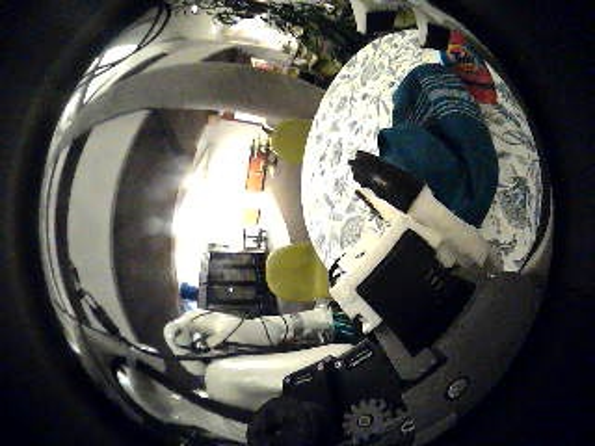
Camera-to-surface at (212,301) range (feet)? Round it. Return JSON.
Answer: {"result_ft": 10}
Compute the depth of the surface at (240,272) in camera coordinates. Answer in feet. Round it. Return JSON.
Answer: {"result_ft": 12}
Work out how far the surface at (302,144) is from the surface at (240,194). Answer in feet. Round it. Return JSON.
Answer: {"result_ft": 13}
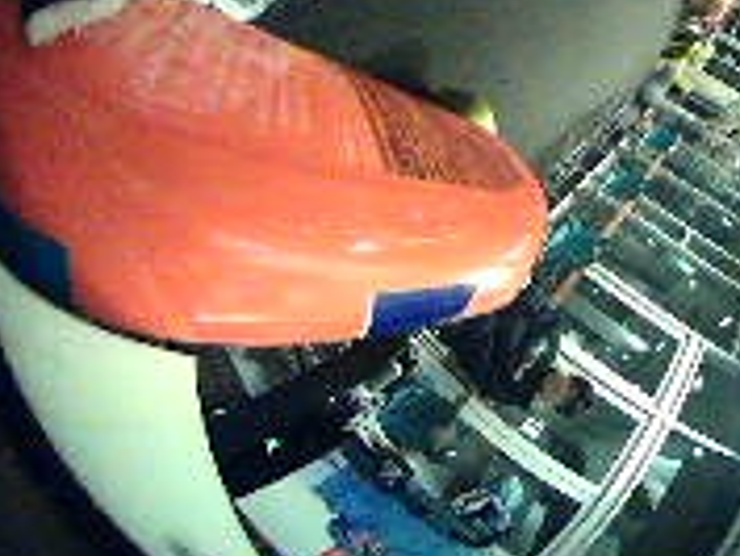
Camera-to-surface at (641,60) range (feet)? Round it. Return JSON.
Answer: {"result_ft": 8}
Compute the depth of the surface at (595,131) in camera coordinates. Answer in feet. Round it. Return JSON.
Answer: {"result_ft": 10}
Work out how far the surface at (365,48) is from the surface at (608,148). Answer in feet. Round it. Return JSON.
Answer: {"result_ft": 13}
